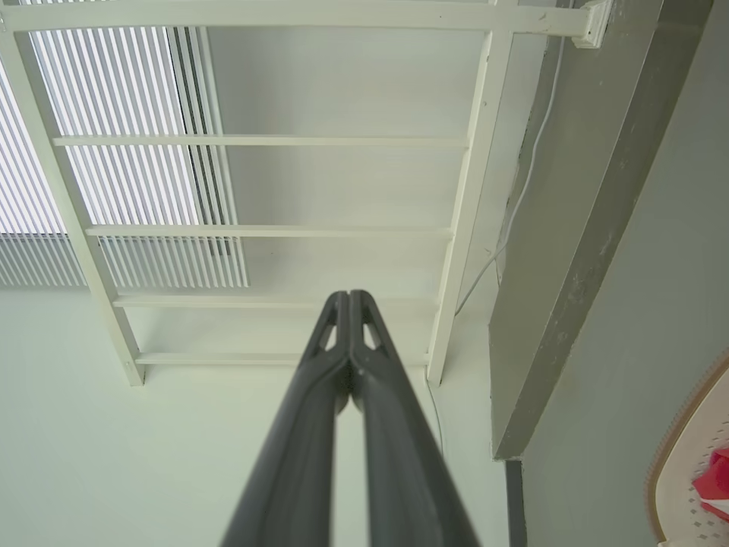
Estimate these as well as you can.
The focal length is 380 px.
Question: What's the depth of point (479, 320) in this frame in centimeters?
Answer: 113.5

Question: I'd like the distance from the camera to point (67, 412). [centimeters]
Answer: 99.8

Question: Depth of point (108, 288) from the viewer in centimeters?
Answer: 90.8

Question: how far between point (628, 99) and point (479, 320)
[centimeters]
Answer: 68.6

Question: How much larger is the depth of point (220, 429) than that of point (676, 29) in centimeters?
Answer: 47.9

Question: Tell me the distance from the viewpoint to point (498, 227). [centimeters]
Answer: 108.8

Question: Work out how far point (628, 99) is from the camera's viewpoint. [centimeters]
Answer: 58.3

Question: How far apart, point to point, are point (220, 429) and point (108, 288) in centimeters?
Answer: 48.3

